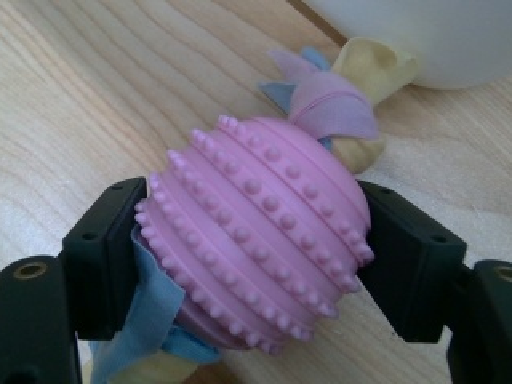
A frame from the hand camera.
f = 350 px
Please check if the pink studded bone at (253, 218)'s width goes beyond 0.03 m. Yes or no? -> yes
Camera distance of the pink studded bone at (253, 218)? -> 2.7 in
